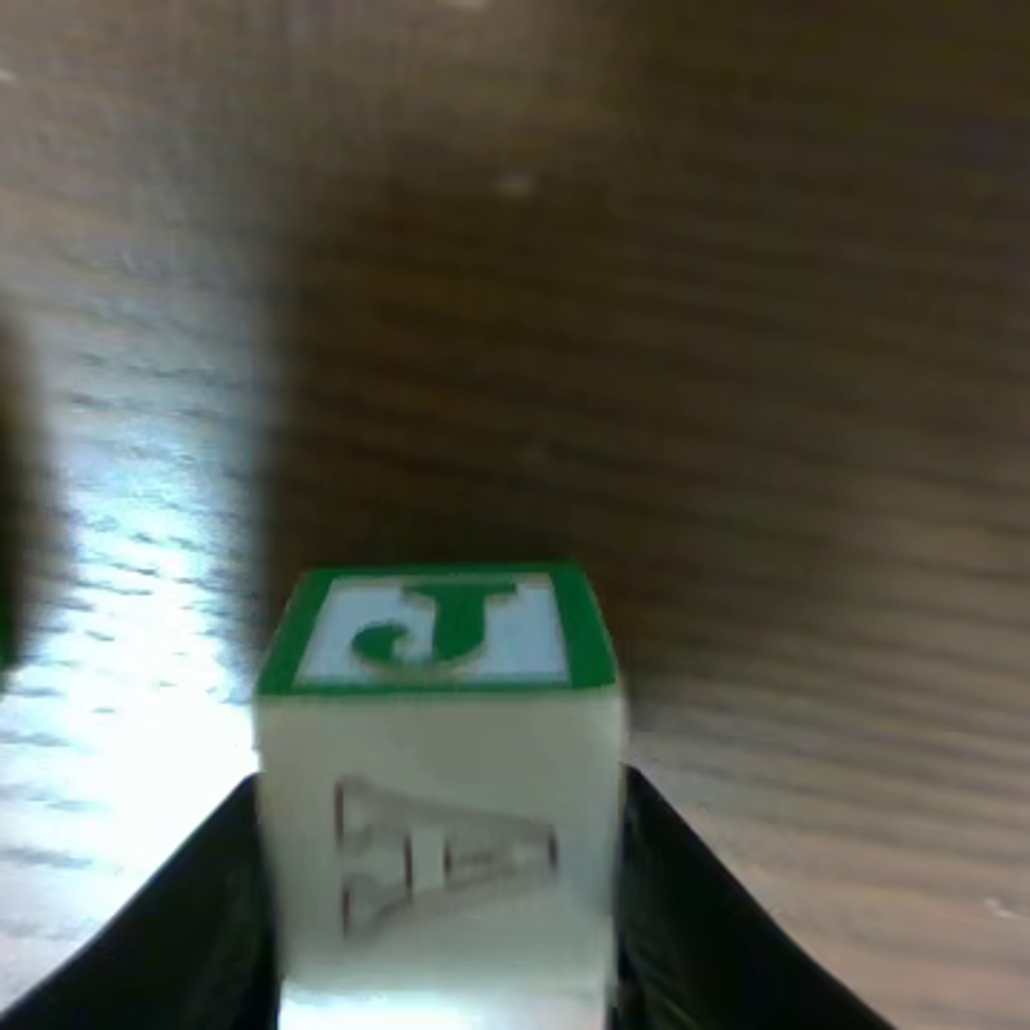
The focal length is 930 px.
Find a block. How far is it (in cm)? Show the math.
Location: (439, 688)
Opposite edges: (258, 788), (619, 788)
Size in pixels = 619 − 258 = 361 px
True size ≈ 3.0 cm
Distance from the camera = focal length × true size ÷ size in pixels = 930 × 3.0 ÷ 361 = 7.7 cm
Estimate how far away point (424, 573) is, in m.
0.097
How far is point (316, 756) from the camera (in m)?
0.077
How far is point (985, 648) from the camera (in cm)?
10.3
